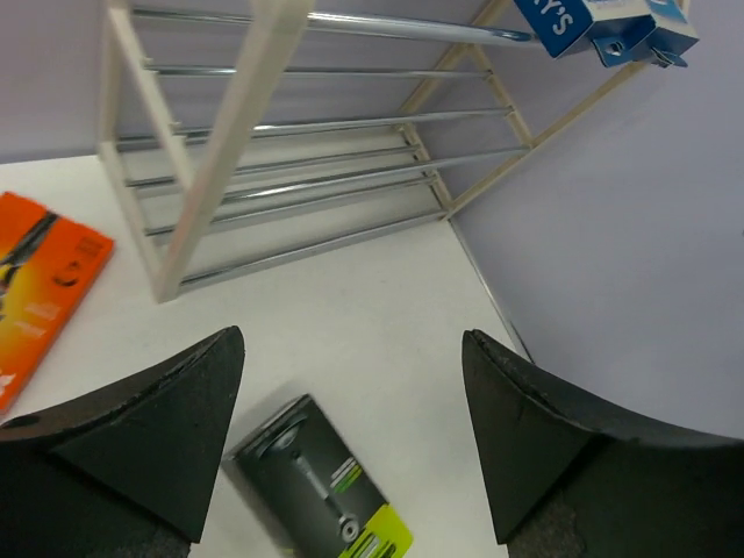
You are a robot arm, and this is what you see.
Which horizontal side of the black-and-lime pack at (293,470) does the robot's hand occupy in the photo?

Right

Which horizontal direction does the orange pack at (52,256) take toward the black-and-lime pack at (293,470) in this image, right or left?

Right

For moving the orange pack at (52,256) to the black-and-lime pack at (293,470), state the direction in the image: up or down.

Down

